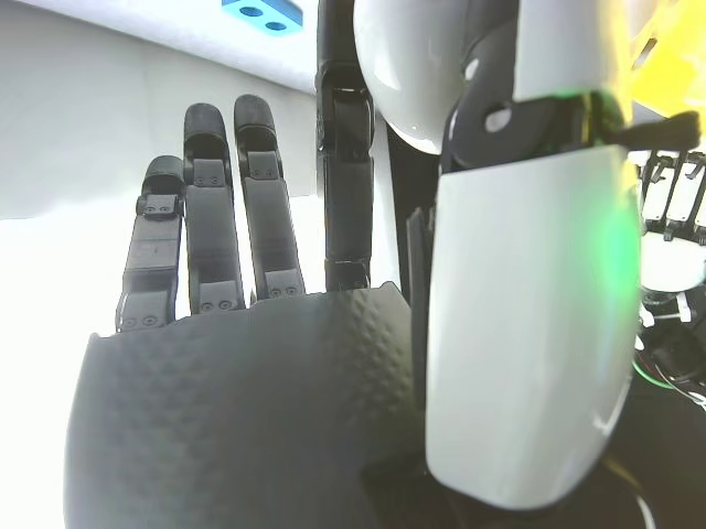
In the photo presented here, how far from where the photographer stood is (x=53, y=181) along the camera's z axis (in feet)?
0.81

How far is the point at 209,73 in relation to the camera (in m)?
0.33

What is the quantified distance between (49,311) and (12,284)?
2.9 cm

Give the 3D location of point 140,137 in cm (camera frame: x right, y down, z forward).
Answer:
(-18.3, -12.6, 29.1)

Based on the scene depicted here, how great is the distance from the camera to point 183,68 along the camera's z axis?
1.021 ft

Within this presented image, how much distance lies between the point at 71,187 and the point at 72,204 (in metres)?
0.01

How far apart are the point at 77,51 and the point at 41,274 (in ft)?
0.57

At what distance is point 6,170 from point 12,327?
0.11 meters

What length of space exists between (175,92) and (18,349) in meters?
0.25

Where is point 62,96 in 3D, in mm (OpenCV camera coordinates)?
(-221, -142, 249)

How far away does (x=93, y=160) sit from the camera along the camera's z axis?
0.873 ft

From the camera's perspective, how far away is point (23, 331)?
0.24 meters

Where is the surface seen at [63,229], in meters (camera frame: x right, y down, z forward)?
(-0.220, -0.041, 0.254)

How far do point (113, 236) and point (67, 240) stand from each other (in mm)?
32

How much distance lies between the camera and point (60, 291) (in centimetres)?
25.5

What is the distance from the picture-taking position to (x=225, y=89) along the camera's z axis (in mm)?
341

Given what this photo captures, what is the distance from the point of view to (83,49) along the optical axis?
25.7cm

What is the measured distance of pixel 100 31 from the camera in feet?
0.87
